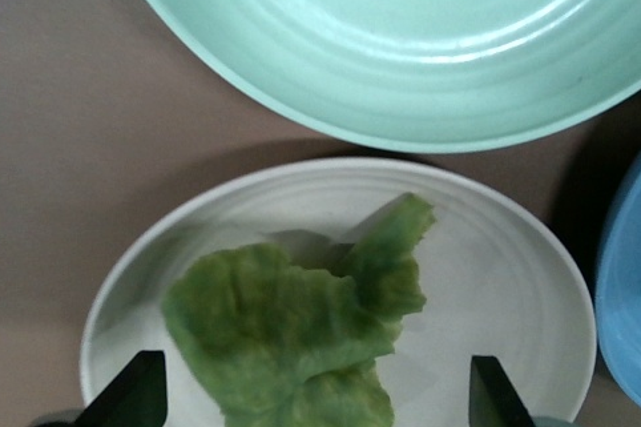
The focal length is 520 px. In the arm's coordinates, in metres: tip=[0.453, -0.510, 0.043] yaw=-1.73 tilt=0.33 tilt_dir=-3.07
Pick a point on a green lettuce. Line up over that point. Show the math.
Green lettuce: pixel (299, 353)
Spot straight below the gripper: (317, 352)
Gap right in the picture: about -0.006 m
Gap up in the picture: about 0.001 m
Picture right, in the arm's axes = (cos(yaw), sin(yaw)) = (cos(-1.73), sin(-1.73)) = (-0.159, -0.987)
Picture up, in the arm's axes = (-sin(yaw), cos(yaw)) = (0.987, -0.159)
Move = gap right * picture right + gap up * picture up = -0.006 * (-0.159, -0.987) + 0.001 * (0.987, -0.159) = (0.002, 0.006) m
New position = tip + move = (0.453, -0.510) + (0.002, 0.006) = (0.455, -0.504) m
Length of the move = sqrt(0.002^2 + 0.006^2) = 0.006 m
Lined up before the move (within 0.02 m)? 0.006 < 0.02, so yes
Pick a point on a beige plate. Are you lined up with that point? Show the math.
Beige plate: pixel (507, 273)
Spot straight below the gripper: (317, 352)
Gap right in the picture: about 0.076 m
Gap up in the picture: about 0.008 m
Picture right, in the arm's axes = (cos(yaw), sin(yaw)) = (cos(-1.73), sin(-1.73)) = (-0.159, -0.987)
Picture up, in the arm's axes = (-sin(yaw), cos(yaw)) = (0.987, -0.159)
Move = gap right * picture right + gap up * picture up = 0.076 * (-0.159, -0.987) + 0.008 * (0.987, -0.159) = (-0.004, -0.076) m
New position = tip + move = (0.453, -0.510) + (-0.004, -0.076) = (0.449, -0.586) m
Length of the move = sqrt((-0.004)^2 + (-0.076)^2) = 0.076 m
Lined up (within 0.02 m)? 0.076 >= 0.02, so no
